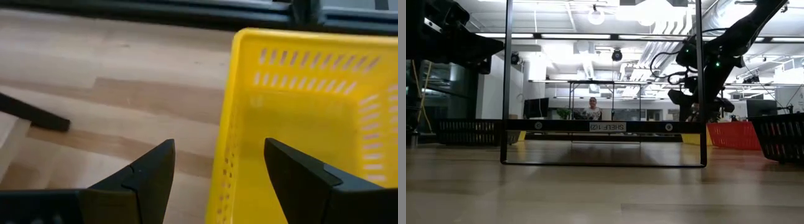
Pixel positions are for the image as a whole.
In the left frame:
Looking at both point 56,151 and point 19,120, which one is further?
point 56,151

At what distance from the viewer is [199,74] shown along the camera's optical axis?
0.618 ft

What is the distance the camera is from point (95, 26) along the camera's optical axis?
22.0 cm

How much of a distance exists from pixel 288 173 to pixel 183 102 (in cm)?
11.7

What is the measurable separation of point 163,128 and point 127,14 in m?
0.133

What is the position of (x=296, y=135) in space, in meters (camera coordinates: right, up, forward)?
(0.075, -0.018, 0.162)

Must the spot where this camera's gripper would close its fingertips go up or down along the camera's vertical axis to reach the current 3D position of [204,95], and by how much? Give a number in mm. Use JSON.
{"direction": "up", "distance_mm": 34}

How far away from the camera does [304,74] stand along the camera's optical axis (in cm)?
15.6

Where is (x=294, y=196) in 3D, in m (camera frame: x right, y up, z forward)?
(0.036, -0.032, 0.078)

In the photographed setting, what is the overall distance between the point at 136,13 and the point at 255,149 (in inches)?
7.10

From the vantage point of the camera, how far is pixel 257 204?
14.8cm

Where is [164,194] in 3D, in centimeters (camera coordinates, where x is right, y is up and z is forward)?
(-1.6, -3.4, 8.6)

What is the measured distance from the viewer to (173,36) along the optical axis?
0.206m

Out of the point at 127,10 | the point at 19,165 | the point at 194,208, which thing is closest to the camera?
the point at 194,208

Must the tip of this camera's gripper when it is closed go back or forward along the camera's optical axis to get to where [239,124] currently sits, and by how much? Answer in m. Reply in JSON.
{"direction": "forward", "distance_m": 0.055}

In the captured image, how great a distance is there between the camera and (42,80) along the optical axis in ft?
0.667

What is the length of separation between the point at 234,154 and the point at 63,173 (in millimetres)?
144

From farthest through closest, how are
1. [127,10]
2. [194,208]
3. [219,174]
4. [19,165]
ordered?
[127,10] > [19,165] > [194,208] > [219,174]

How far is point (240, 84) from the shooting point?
0.169 m

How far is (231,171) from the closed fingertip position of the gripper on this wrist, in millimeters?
44

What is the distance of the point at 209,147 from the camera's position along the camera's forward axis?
0.542 ft

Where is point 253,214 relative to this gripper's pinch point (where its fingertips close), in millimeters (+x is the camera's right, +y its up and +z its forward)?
(26, -55, 36)

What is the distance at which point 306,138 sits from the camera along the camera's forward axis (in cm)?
16.0

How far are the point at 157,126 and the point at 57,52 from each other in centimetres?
14.5

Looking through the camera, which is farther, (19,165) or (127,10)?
(127,10)

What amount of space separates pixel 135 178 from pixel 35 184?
0.165 meters

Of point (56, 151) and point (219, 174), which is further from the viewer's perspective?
point (56, 151)
